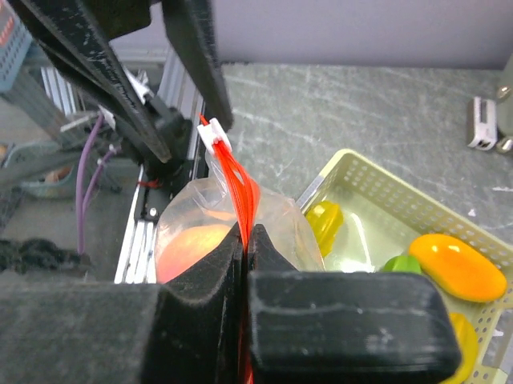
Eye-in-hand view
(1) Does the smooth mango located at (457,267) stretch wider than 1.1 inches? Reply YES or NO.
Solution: YES.
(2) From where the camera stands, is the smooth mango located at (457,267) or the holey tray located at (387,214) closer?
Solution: The smooth mango.
